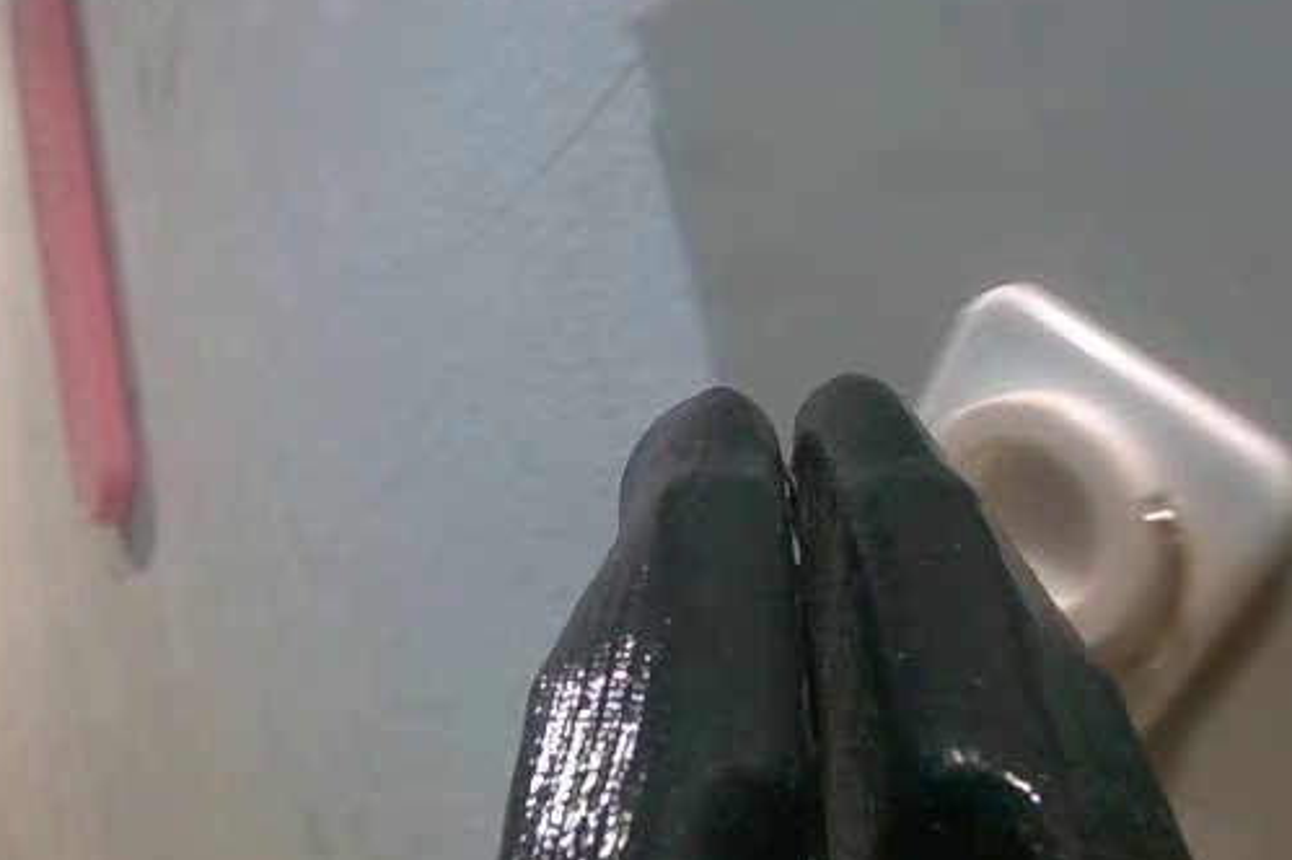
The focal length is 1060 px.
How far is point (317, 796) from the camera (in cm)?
32.1
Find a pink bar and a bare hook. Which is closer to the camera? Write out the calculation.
Pink bar: pixel (78, 224), depth ≈ 47.3 cm
Bare hook: pixel (1062, 496), depth ≈ 11.3 cm
Depths: 11.3 < 47.3
Closer to the camera: bare hook
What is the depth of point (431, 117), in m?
0.24
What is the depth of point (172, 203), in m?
0.40
